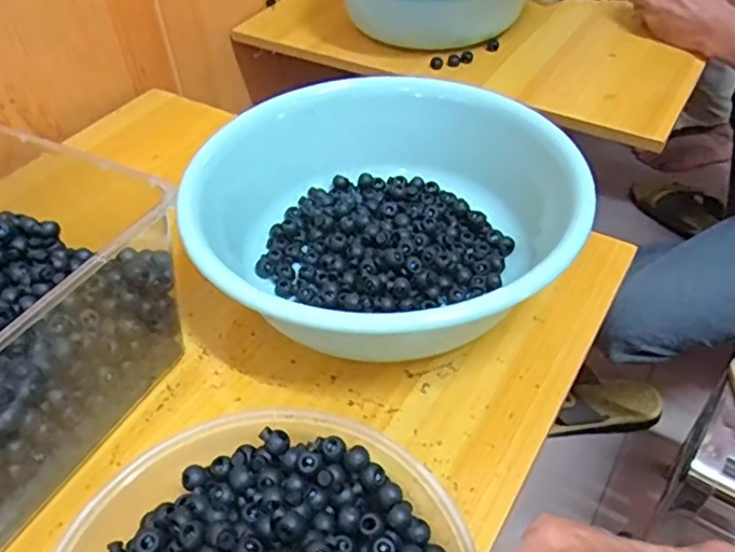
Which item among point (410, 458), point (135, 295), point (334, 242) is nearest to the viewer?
point (410, 458)

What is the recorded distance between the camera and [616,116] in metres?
0.900

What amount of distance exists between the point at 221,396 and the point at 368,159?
0.263m

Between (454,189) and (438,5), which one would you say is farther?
(438,5)

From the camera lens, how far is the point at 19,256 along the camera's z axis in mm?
478

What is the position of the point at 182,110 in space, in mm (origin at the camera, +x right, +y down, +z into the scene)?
(-216, -194, 739)

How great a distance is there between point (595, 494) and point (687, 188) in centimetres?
71.4

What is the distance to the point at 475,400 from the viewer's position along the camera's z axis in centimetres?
44.3

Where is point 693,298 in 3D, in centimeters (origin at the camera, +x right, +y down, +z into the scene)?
(37.4, 2.5, 72.6)

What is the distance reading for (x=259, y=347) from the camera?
1.604 feet

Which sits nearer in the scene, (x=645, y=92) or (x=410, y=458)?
(x=410, y=458)

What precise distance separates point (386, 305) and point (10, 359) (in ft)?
0.856

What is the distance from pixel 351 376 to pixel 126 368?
15.6 centimetres

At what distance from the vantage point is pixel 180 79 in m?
0.846

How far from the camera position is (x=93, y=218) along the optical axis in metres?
0.686

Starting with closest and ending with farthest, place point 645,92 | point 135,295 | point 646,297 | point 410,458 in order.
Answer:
1. point 410,458
2. point 135,295
3. point 646,297
4. point 645,92

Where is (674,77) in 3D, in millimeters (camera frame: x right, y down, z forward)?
(397, -257, 818)

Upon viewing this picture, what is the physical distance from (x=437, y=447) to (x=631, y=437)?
658 millimetres

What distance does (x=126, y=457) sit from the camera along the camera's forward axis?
42.6cm

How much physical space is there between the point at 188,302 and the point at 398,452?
23.3 cm

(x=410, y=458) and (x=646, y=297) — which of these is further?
(x=646, y=297)

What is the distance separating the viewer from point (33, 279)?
17.75 inches

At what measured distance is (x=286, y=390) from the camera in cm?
45.8
